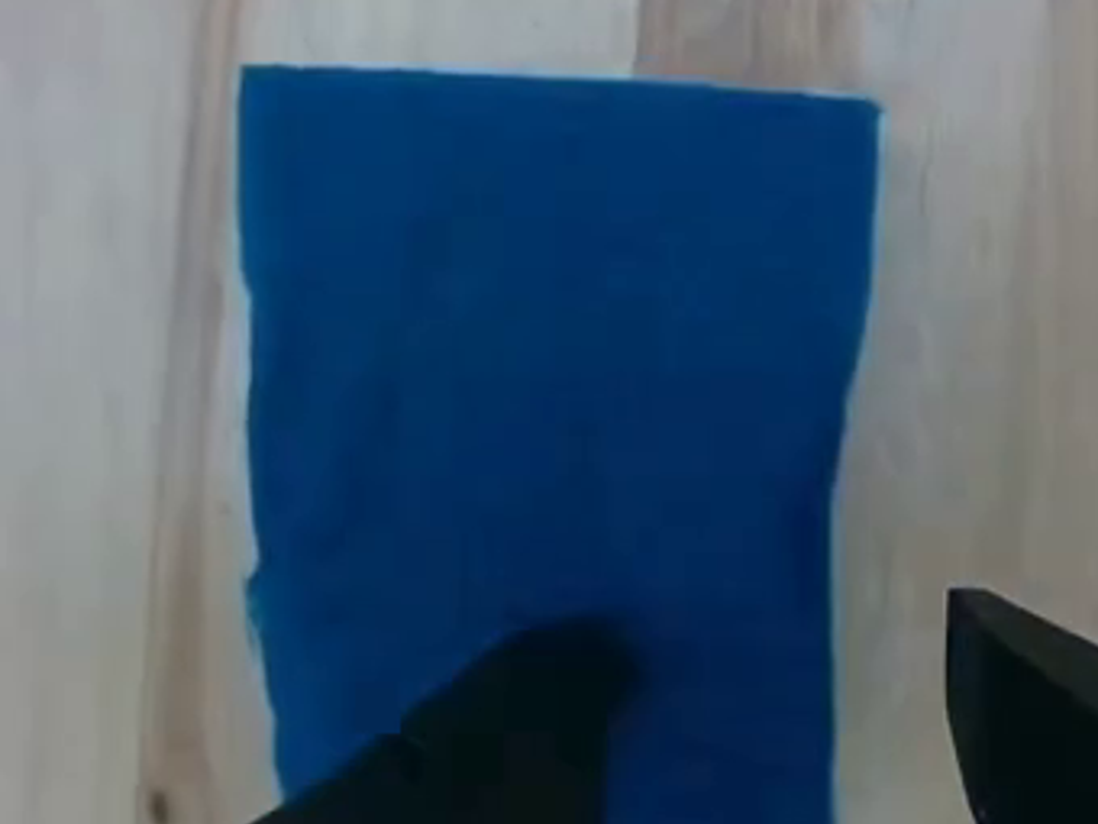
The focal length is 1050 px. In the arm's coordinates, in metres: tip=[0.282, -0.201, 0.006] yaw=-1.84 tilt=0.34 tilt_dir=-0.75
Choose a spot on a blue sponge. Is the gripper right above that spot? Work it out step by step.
Blue sponge: pixel (547, 340)
Going straight down, the gripper lands at: (754, 620)
Error right in the picture: about -0.022 m
Error up in the picture: about 0.030 m
Picture right, in the arm's axes = (cos(yaw), sin(yaw)) = (cos(-1.84), sin(-1.84)) = (-0.266, -0.964)
Picture up, in the arm's axes = (-sin(yaw), cos(yaw)) = (0.964, -0.266)
Move = error right * picture right + error up * picture up = -0.022 * (-0.266, -0.964) + 0.030 * (0.964, -0.266) = (0.035, 0.013) m
New position = tip + move = (0.282, -0.201) + (0.035, 0.013) = (0.317, -0.188) m
Length of the move = sqrt(0.035^2 + 0.013^2) = 0.037 m
Lined up (within 0.02 m)? 0.037 >= 0.02, so no
